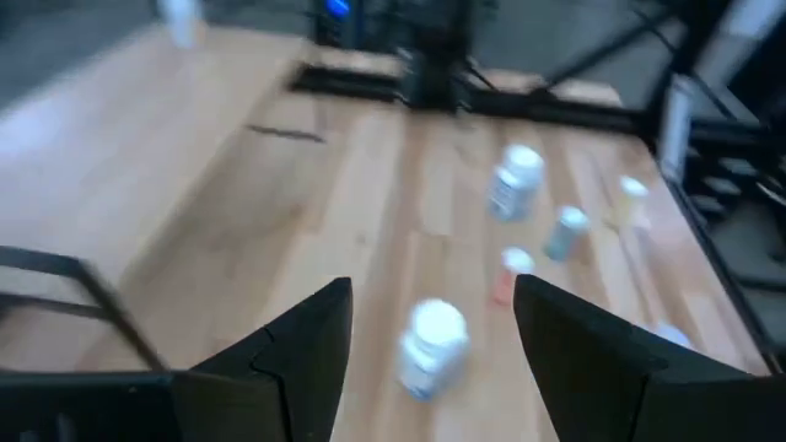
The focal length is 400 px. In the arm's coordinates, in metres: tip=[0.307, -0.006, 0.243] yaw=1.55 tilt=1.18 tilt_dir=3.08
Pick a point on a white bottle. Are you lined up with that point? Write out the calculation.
White bottle: at (435, 339)
Where the gripper would land if lowered straight down: below the image
Gap right in the image ~ 0.032 m
Gap up in the image ~ 0.089 m
Image right, in the arm's axes = (cos(yaw), sin(yaw)) = (cos(1.55), sin(1.55)) = (0.021, 1.000)
Image up, in the arm's axes = (-sin(yaw), cos(yaw)) = (-1.000, 0.021)
Move = gap right * image right + gap up * image up = 0.032 * (0.021, 1.000) + 0.089 * (-1.000, 0.021) = (-0.088, 0.034) m
New position = tip + move = (0.307, -0.006) + (-0.088, 0.034) = (0.219, 0.028) m
Distance to move = sqrt((-0.088)**2 + 0.034**2) = 0.094 m
Lined up (within 0.02 m)? 0.094 >= 0.02, so no
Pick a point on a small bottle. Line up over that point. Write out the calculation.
Small bottle: at (574, 222)
Where the gripper would land if lowered straight down: below the image
Gap right in the image ~ 0.195 m
Gap up in the image ~ 0.246 m
Image right, in the arm's axes = (cos(yaw), sin(yaw)) = (cos(1.55), sin(1.55)) = (0.021, 1.000)
Image up, in the arm's axes = (-sin(yaw), cos(yaw)) = (-1.000, 0.021)
Move = gap right * image right + gap up * image up = 0.195 * (0.021, 1.000) + 0.246 * (-1.000, 0.021) = (-0.242, 0.200) m
New position = tip + move = (0.307, -0.006) + (-0.242, 0.200) = (0.065, 0.194) m
Distance to move = sqrt((-0.242)**2 + 0.200**2) = 0.314 m
Lined up already (within 0.02 m)? 0.314 >= 0.02, so no
